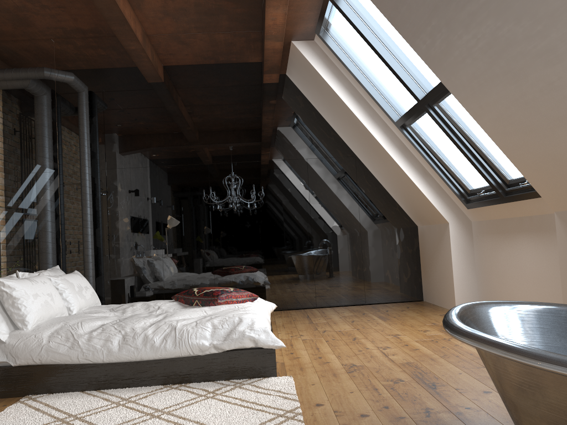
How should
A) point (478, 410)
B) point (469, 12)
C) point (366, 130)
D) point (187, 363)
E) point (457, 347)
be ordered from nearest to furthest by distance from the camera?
point (478, 410), point (469, 12), point (187, 363), point (457, 347), point (366, 130)

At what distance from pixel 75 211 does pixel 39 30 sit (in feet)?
7.44

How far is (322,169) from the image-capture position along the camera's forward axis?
21.8 ft

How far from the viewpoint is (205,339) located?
3.27 metres

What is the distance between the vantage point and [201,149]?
657 cm

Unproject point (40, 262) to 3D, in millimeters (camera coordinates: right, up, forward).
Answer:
(-2465, -502, 4974)

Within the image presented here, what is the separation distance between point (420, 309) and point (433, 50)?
343cm

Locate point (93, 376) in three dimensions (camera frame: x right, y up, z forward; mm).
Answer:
(-1246, -1072, 3217)

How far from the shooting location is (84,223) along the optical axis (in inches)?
244

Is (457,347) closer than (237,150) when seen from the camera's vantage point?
Yes

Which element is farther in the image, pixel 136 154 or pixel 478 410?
pixel 136 154

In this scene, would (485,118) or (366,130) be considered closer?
(485,118)

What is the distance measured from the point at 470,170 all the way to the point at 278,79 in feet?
9.45

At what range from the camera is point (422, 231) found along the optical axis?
6487 millimetres

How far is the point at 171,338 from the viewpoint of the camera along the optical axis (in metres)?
3.27

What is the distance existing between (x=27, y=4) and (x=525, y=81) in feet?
14.9

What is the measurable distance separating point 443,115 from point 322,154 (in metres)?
2.38

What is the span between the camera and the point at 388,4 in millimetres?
3445

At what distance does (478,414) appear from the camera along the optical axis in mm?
2412

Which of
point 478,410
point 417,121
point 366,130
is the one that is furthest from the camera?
point 366,130

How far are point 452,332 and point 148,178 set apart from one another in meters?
5.43

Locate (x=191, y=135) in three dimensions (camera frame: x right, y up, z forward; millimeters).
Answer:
(-1227, 1027, 6574)

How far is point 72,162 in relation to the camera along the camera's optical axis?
21.2 ft
